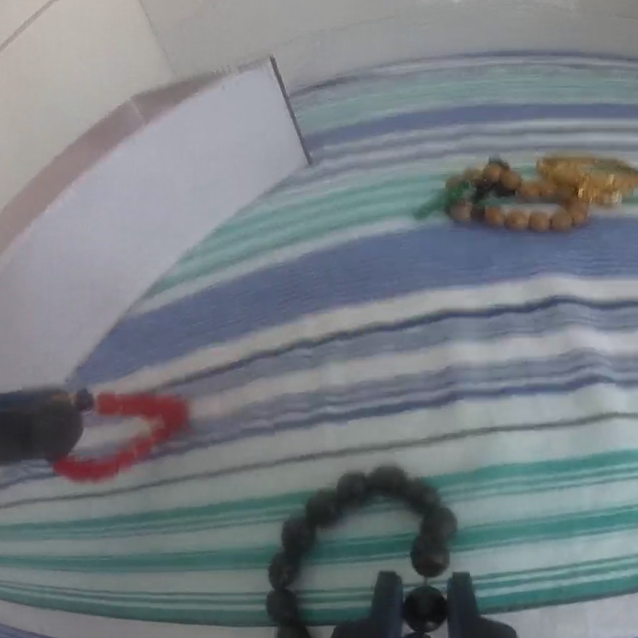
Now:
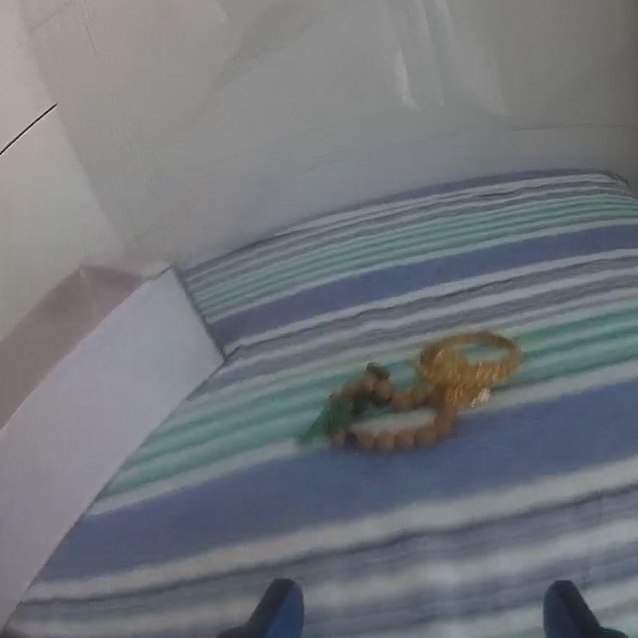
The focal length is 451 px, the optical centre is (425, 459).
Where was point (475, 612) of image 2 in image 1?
[635, 382]
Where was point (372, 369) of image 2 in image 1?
[494, 161]
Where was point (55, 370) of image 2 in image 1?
[126, 143]
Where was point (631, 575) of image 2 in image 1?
out of view
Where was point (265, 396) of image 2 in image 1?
[365, 187]
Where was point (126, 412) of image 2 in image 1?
[197, 199]
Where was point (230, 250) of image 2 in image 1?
[299, 88]
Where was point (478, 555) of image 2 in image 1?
[630, 330]
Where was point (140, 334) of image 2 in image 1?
[227, 118]
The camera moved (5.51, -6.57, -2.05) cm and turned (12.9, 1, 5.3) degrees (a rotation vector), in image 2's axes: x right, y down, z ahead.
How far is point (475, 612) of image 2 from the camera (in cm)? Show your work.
Match in image 1: (635, 382)
Lens distortion: too large to triangulate
Depth ≈ 18.4 cm
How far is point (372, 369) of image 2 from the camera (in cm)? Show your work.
Match in image 1: (494, 161)
Lens distortion: too large to triangulate
Depth ≈ 26.7 cm
